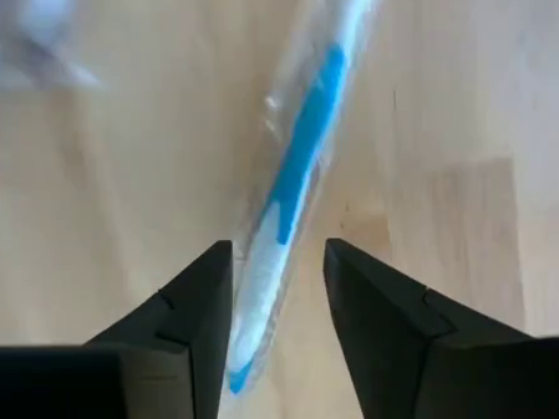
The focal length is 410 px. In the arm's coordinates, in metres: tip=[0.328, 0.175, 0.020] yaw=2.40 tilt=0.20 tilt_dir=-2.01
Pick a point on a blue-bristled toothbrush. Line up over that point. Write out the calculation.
Blue-bristled toothbrush: pixel (273, 238)
Going straight down, the gripper lands at: (284, 233)
Gap right in the picture ~ -0.004 m
Gap up in the picture ~ -0.002 m
Picture right, in the arm's axes = (cos(yaw), sin(yaw)) = (cos(2.40), sin(2.40)) = (-0.737, 0.675)
Picture up, in the arm's axes = (-sin(yaw), cos(yaw)) = (-0.675, -0.737)
Move = gap right * picture right + gap up * picture up = -0.004 * (-0.737, 0.675) + (-0.002) * (-0.675, -0.737) = (0.004, -0.001) m
Goal = tip + move = (0.328, 0.175) + (0.004, -0.001) = (0.332, 0.174) m
Length of the move = sqrt(0.004**2 + (-0.001)**2) = 0.004 m
Lined up to begin with (within 0.02 m)? 0.004 < 0.02, so yes
